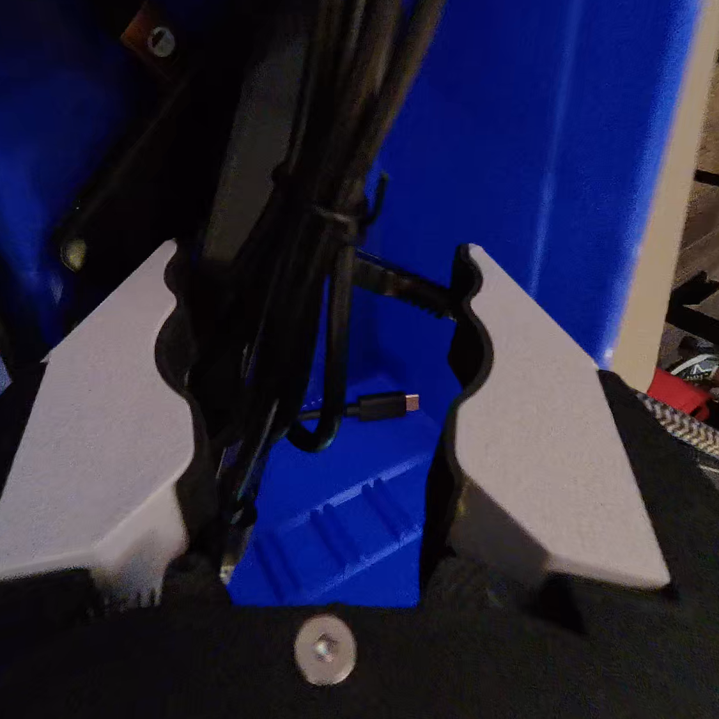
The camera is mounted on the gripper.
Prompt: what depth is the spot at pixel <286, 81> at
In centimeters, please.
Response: The spot at pixel <286, 81> sits about 12.1cm away.

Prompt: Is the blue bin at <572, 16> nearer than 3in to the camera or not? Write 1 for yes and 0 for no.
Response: 0

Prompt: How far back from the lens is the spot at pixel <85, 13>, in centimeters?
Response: Around 12.3cm.

